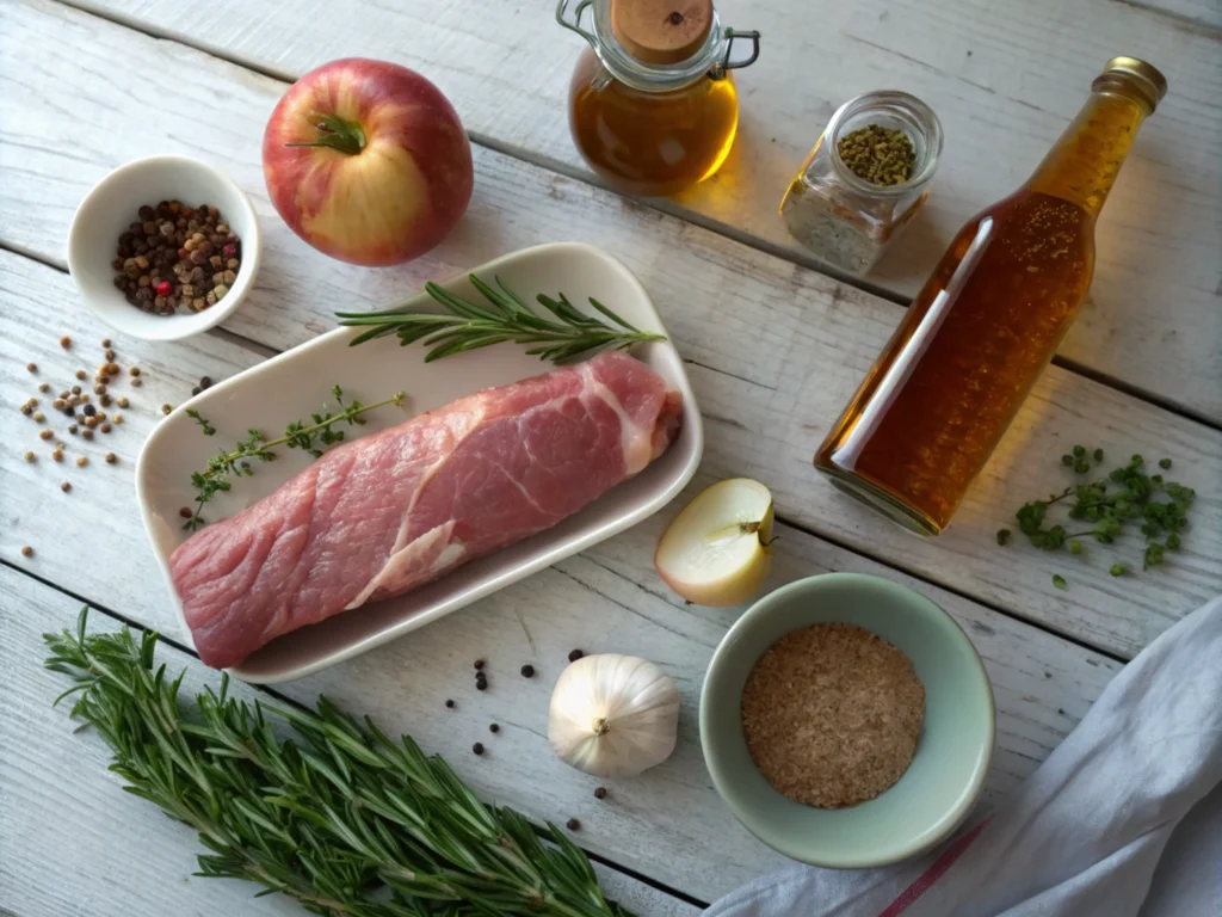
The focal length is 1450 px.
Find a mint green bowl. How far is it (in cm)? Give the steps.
Pixel: (937, 740)
Edge pixels: (778, 591), (927, 848)
Size in pixels = √((927 - 778)² + (848 - 591)²) = 297 px
Actual size ≈ 11.1 cm
Distance from the camera = focal length × actual size / size in pixels = 1450 × 11.1 / 297 = 54.2 cm
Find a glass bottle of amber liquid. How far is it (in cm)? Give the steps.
Pixel: (987, 321)
Edge pixels: (874, 505), (1149, 65)
Size in pixels = √((1149 - 874)² + (505 - 65)²) = 519 px
Actual size ≈ 19.4 cm
Distance from the camera = focal length × actual size / size in pixels = 1450 × 19.4 / 519 = 54.2 cm
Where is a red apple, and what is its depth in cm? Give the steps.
Pixel: (368, 162)
Edge pixels: (285, 97), (451, 226)
Size in pixels = √((451 - 285)² + (226 - 97)²) = 210 px
Actual size ≈ 8.0 cm
Distance from the camera = focal length × actual size / size in pixels = 1450 × 8.0 / 210 = 55.2 cm
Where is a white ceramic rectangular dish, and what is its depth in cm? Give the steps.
Pixel: (424, 391)
Edge pixels: (150, 537), (678, 356)
Size in pixels = √((678 - 150)² + (537 - 356)²) = 558 px
Actual size ≈ 22.6 cm
Distance from the camera = focal length × actual size / size in pixels = 1450 × 22.6 / 558 = 58.7 cm
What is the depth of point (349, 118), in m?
0.554
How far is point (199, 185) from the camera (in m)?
0.588
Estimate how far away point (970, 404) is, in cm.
54.5
